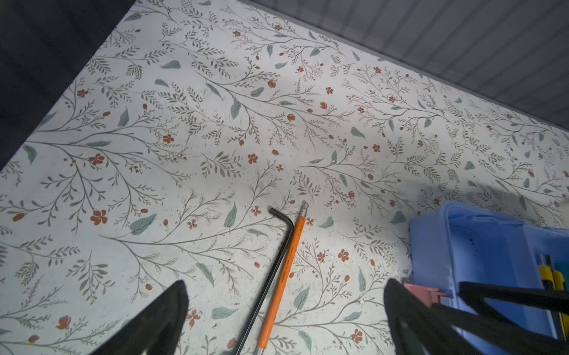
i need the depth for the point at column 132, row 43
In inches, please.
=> Roughly 13.5in.
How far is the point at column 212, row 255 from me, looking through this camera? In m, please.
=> Roughly 0.265m.
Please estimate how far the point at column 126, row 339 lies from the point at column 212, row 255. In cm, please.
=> Roughly 21.3cm.
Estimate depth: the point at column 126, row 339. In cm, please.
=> Roughly 6.3cm.
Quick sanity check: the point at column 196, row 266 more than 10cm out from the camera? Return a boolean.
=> True
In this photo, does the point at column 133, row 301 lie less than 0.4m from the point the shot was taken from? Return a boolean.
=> True
